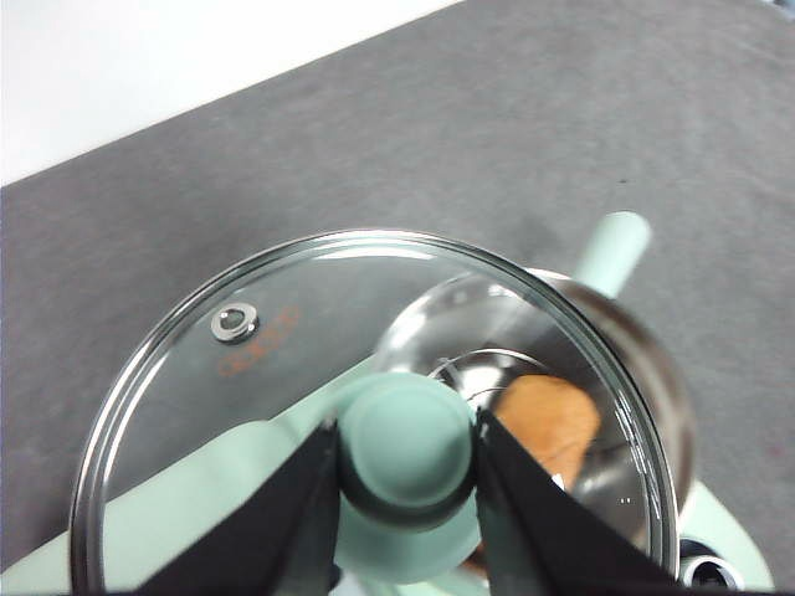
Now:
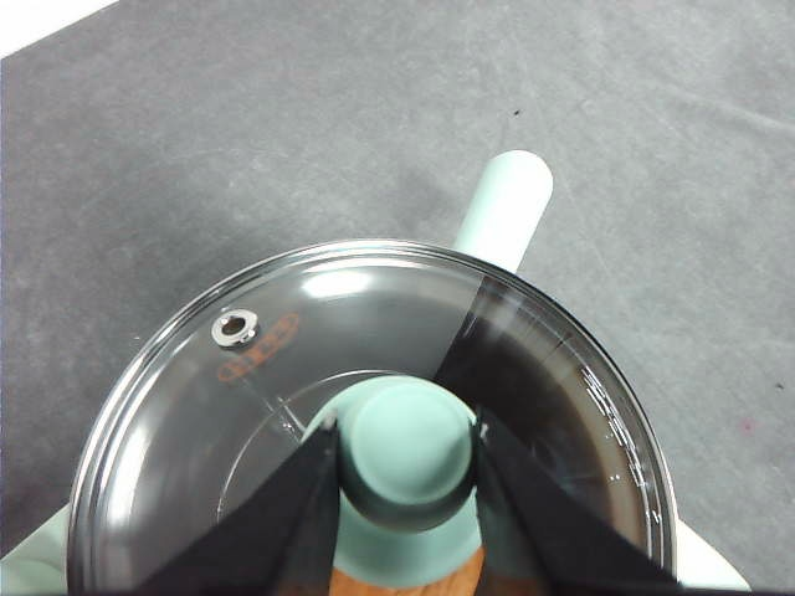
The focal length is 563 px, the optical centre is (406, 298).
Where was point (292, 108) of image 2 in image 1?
[449, 155]
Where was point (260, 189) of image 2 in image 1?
[420, 212]
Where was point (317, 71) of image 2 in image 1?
[470, 128]
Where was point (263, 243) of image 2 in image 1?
hidden
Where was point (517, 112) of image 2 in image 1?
[623, 181]
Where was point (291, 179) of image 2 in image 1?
[443, 208]
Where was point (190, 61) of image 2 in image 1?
[377, 109]
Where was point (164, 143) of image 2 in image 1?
[355, 169]
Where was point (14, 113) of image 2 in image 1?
[250, 131]
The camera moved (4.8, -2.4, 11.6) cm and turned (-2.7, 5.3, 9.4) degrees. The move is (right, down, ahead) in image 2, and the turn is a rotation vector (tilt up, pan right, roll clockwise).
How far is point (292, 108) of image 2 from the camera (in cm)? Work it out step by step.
In image 1: (449, 155)
Lens distortion: small
With the camera's turn undone = (449, 155) rotated by (2.7, -5.3, -9.4) degrees = (371, 126)
Disparity in x = 371 - 292 = 79 px
Pixels from centre = 371 - 406 = -35 px
Depth = (focal length * move right - pixels from centre * move ahead) / disparity = (563 * 4.8 - (-35) * 11.6) / 79 = (2702.4 - (-406)) / 79 = 3108.4 / 79 = 39.3 cm
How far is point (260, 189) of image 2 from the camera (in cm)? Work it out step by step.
In image 1: (420, 212)
Lens distortion: small
With the camera's turn undone = (420, 212) rotated by (2.7, -5.3, -9.4) degrees = (351, 188)
Disparity in x = 351 - 260 = 91 px
Pixels from centre = 351 - 406 = -55 px
Depth = (focal length * move right - pixels from centre * move ahead) / disparity = (563 * 4.8 - (-55) * 11.6) / 91 = (2702.4 - (-638)) / 91 = 3340.4 / 91 = 36.7 cm
